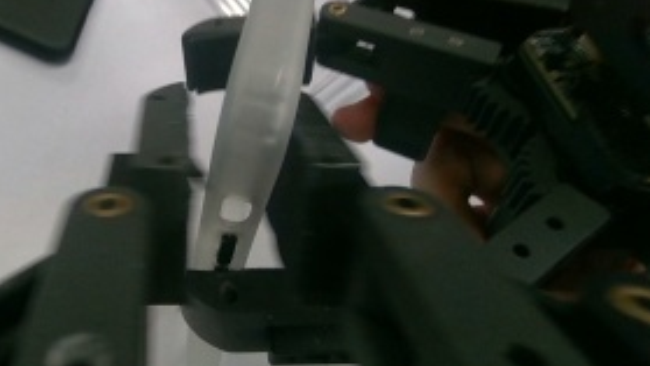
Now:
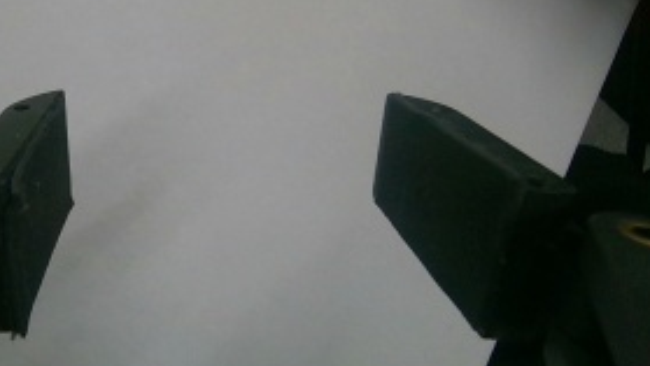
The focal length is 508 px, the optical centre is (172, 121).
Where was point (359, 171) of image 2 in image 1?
out of view
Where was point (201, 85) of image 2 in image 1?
out of view
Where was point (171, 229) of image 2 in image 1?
out of view
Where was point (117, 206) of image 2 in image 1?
out of view
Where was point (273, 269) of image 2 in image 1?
out of view
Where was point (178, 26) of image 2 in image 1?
out of view
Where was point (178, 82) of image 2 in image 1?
out of view
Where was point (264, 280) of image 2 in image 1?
out of view
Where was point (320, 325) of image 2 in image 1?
out of view
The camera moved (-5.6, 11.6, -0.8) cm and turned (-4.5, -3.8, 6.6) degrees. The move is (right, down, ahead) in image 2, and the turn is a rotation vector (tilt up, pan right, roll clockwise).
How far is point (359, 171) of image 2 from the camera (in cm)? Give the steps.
Same point in image 1: out of view, so can't triangulate
Depth ≈ 19.5 cm
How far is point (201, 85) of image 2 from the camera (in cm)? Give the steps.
Same point in image 1: out of view, so can't triangulate
Depth ≈ 18.9 cm
